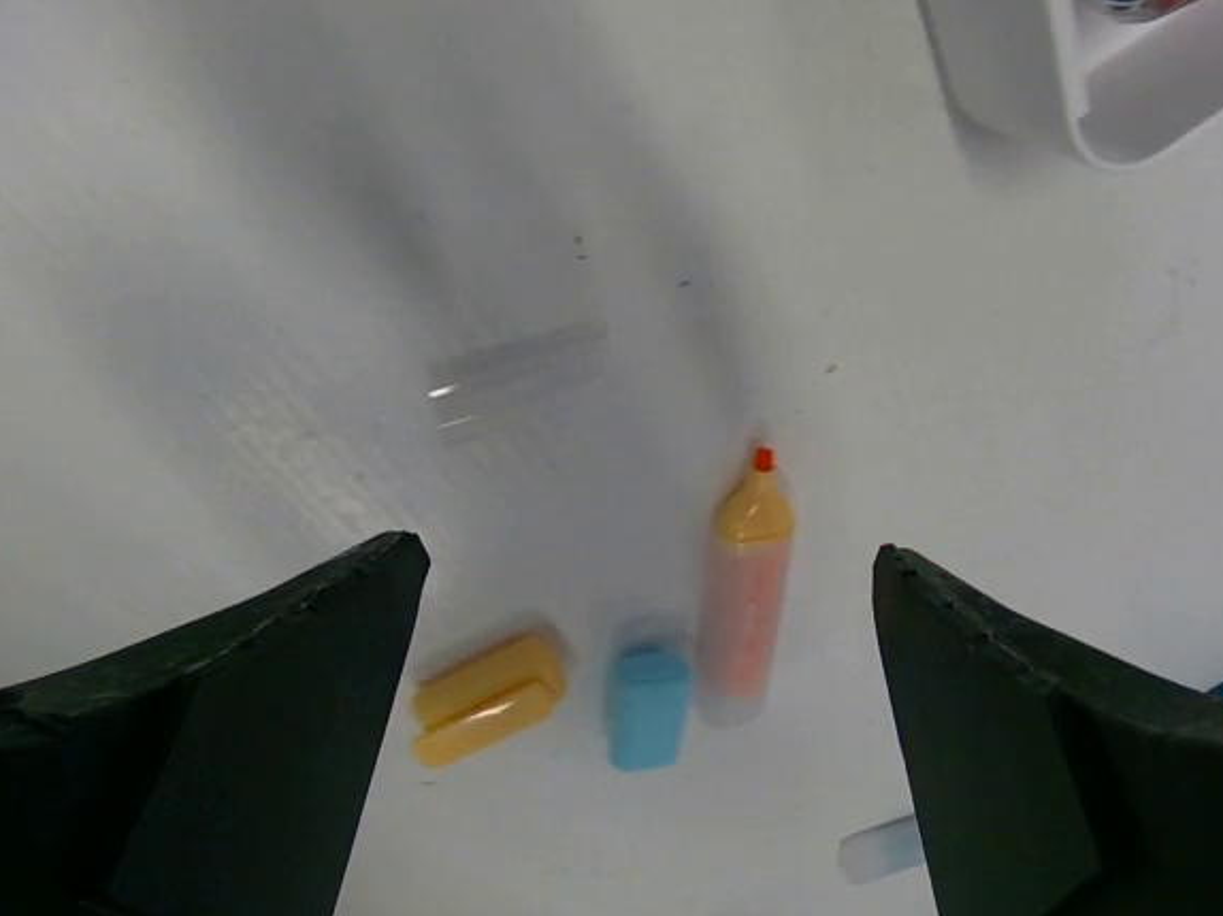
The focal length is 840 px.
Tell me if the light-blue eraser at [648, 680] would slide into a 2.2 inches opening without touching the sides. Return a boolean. True
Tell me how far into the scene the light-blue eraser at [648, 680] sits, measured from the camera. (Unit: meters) Around 0.245 meters
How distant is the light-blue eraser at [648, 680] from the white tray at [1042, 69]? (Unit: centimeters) Around 18.1 centimeters
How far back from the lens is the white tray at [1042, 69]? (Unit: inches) Around 6.2 inches
